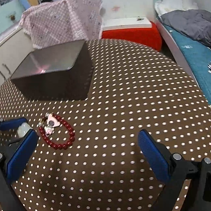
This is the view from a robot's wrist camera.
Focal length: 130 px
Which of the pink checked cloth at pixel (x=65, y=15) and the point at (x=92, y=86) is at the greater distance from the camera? The pink checked cloth at pixel (x=65, y=15)
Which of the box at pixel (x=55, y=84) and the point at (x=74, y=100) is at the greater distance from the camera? The point at (x=74, y=100)
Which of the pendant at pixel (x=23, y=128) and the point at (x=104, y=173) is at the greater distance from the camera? The pendant at pixel (x=23, y=128)
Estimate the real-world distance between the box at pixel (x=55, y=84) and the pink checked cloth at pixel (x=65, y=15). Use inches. 34.1 in
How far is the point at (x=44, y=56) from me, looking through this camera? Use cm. 23.3 cm
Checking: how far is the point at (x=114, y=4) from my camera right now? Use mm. 1171 mm
